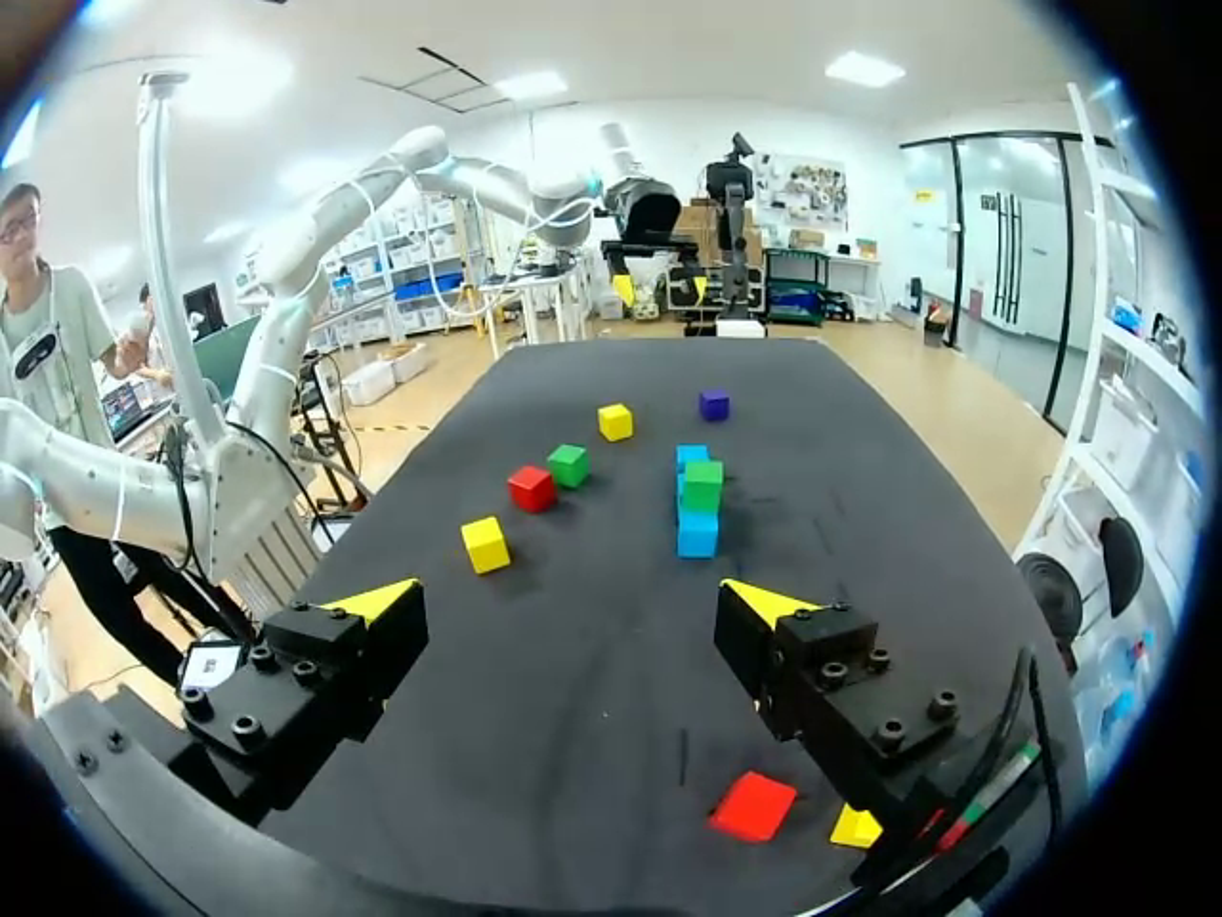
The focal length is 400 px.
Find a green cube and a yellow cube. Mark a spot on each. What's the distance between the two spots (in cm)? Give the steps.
Green cube: at (701, 476), depth ≈ 29.9 cm
Yellow cube: at (482, 535), depth ≈ 30.9 cm
Offset across the image ≈ 17.8 cm
Depth offset = 30.9 − 29.9 = 1.0 cm
Straight-line distance = √(offset across the image² + depth offset²) = √(17.8² + 1.0²) = 17.8 cm
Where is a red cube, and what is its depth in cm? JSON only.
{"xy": [531, 488], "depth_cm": 36.3}
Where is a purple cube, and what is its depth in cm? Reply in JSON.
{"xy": [715, 402], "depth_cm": 48.1}
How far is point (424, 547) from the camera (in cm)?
34.6
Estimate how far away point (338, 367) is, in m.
3.734
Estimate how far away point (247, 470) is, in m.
0.454
